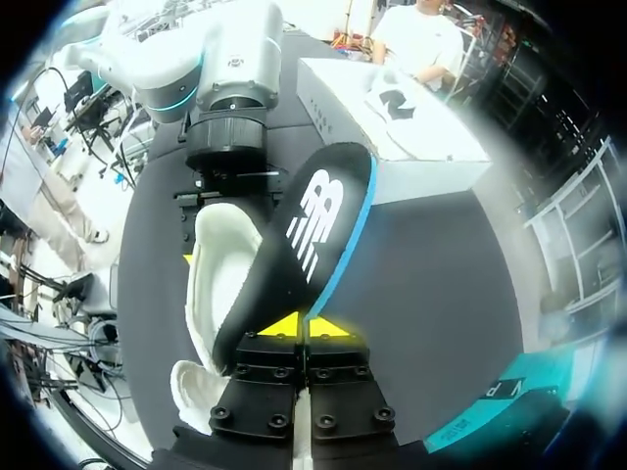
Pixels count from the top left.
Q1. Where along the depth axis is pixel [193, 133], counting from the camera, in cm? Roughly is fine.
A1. 12 centimeters

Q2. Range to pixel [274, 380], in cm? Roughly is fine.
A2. 6 centimeters

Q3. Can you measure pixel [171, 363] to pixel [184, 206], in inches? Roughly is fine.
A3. 8 inches

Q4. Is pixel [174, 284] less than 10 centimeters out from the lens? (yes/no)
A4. no

